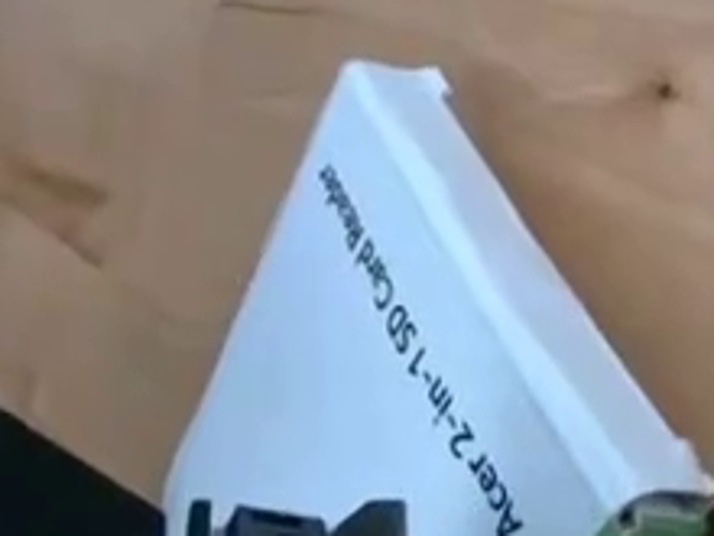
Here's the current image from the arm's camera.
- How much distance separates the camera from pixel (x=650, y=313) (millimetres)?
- 129 mm.
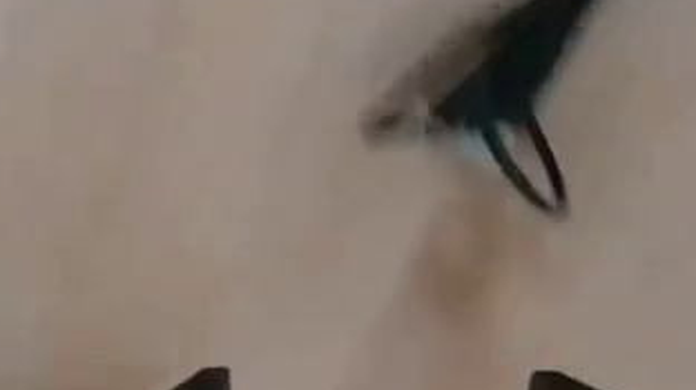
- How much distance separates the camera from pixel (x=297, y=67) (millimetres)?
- 213 mm.
